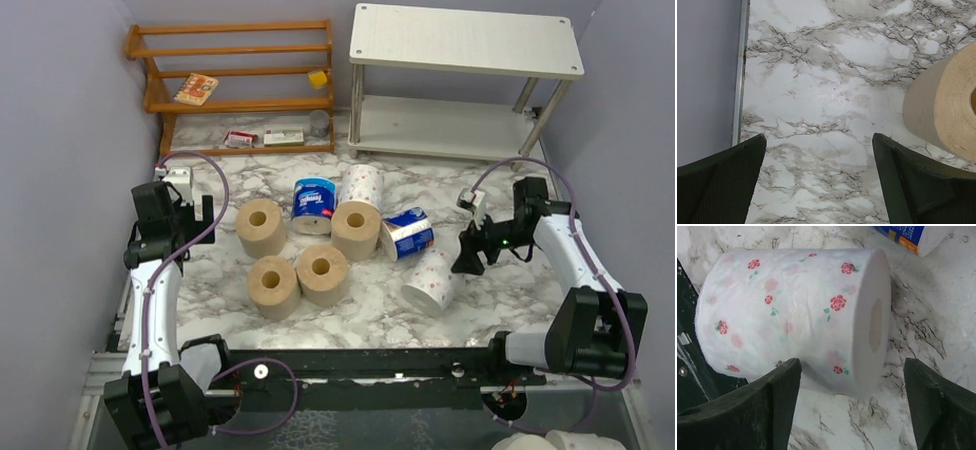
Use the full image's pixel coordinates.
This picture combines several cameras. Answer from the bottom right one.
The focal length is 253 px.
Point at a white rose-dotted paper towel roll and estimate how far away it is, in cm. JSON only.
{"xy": [792, 318], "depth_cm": 14.7}
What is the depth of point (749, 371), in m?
0.17
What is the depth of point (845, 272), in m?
0.15
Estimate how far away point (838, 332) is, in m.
0.14
